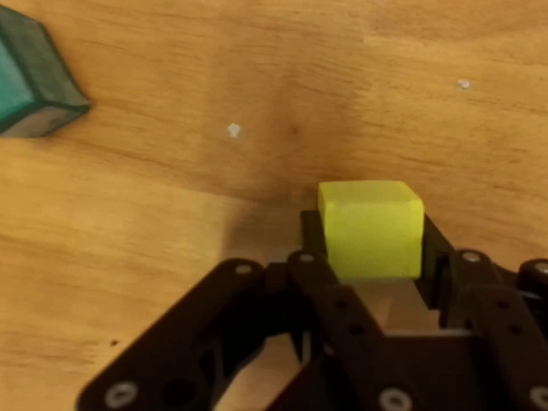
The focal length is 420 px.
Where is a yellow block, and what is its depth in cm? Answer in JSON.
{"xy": [373, 234], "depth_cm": 14.6}
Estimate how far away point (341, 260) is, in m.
0.147
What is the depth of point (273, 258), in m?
0.189
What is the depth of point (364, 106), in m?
0.179
